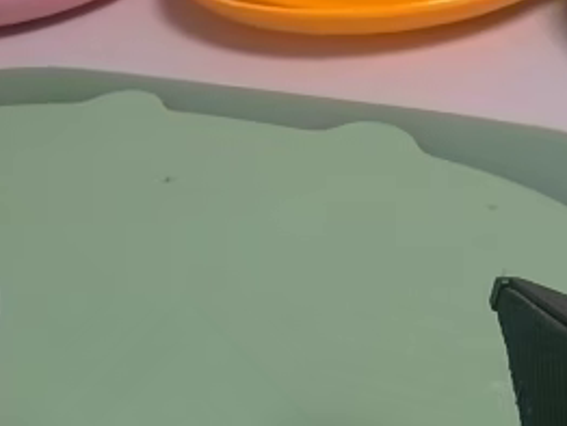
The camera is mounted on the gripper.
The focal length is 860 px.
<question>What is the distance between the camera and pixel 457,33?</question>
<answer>32.6 centimeters.</answer>
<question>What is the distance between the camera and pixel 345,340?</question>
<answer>20.7 centimeters.</answer>
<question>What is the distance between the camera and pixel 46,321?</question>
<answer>22.0 centimeters.</answer>
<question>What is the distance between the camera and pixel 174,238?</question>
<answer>24.5 centimeters.</answer>
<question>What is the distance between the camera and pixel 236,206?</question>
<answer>25.5 centimeters.</answer>
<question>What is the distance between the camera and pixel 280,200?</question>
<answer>25.5 centimeters.</answer>
